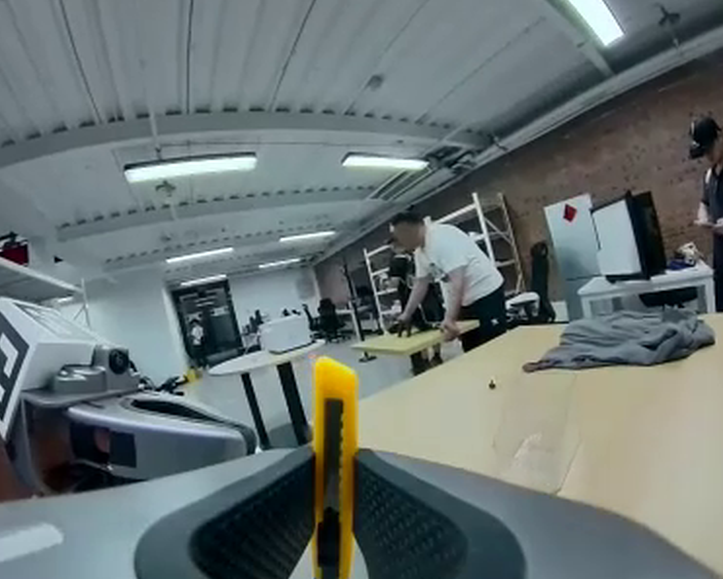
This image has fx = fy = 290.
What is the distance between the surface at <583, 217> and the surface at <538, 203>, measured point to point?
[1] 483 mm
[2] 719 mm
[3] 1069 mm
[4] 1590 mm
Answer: 3
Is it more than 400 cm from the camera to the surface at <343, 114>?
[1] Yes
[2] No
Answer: 2
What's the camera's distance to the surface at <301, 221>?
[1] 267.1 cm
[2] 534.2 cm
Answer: 2
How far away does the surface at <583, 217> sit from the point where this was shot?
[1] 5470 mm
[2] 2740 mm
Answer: 2
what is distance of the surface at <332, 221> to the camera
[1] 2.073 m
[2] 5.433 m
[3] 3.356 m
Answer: 2
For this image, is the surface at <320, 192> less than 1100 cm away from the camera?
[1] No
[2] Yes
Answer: 2
